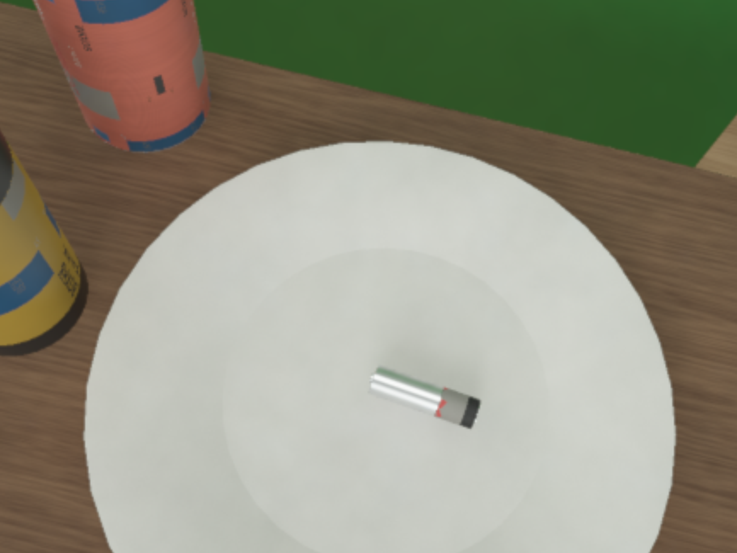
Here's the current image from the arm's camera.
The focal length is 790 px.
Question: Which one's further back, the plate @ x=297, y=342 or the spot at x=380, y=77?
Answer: spot at x=380, y=77

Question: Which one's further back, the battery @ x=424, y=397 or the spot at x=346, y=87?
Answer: spot at x=346, y=87

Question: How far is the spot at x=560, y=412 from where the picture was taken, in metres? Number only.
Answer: 0.369

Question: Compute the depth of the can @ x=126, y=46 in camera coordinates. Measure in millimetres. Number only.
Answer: 344

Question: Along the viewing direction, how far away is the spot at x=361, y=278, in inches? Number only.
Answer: 15.5

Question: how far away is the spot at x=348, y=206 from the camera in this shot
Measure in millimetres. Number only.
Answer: 403

